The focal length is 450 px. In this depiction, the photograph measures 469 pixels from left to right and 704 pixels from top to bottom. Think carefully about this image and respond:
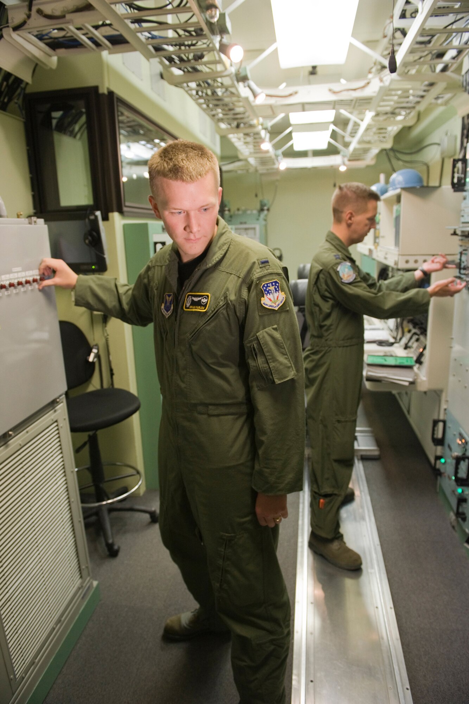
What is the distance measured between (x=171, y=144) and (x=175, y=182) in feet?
0.47

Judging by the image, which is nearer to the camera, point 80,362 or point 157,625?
point 157,625

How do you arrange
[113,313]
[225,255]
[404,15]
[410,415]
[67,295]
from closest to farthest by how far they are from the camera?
[225,255]
[113,313]
[404,15]
[67,295]
[410,415]

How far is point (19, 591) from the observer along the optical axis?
154 centimetres

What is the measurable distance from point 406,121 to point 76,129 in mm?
2716

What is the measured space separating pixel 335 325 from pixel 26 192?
1.88 metres

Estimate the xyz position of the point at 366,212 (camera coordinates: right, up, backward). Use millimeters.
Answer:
(665, 706, -2266)

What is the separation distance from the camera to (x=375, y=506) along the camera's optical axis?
112 inches

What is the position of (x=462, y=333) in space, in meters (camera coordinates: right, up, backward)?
(1.25, 0.10, -2.45)

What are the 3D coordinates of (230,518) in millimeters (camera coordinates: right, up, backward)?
(-12, -514, -1382)

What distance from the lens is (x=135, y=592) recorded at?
2.21 metres

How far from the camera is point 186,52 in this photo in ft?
6.77

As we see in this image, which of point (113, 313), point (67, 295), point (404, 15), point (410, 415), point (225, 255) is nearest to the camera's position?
point (225, 255)

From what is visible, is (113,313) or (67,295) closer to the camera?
(113,313)

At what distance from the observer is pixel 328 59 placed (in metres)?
2.33

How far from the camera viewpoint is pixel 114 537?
2656 mm

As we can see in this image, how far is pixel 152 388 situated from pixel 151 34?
1.92m

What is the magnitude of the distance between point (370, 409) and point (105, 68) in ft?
11.6

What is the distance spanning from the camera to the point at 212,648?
187cm

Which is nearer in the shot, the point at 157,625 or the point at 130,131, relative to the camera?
the point at 157,625

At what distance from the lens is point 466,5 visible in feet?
5.46

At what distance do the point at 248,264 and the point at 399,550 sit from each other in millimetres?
1959

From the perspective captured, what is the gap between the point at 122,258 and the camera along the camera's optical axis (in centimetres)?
271
